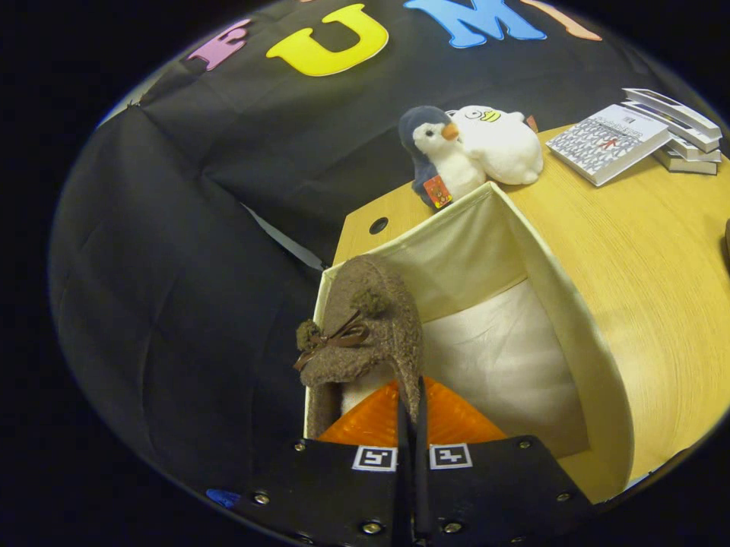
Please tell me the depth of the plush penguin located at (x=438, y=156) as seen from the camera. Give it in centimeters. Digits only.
33.4
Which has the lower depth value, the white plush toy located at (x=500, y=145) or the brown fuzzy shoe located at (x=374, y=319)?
brown fuzzy shoe
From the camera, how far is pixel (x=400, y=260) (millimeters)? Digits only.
230
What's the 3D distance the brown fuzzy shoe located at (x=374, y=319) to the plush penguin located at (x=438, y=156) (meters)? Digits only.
0.320
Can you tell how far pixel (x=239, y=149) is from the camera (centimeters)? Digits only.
63.7
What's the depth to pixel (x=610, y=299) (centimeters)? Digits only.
17.8
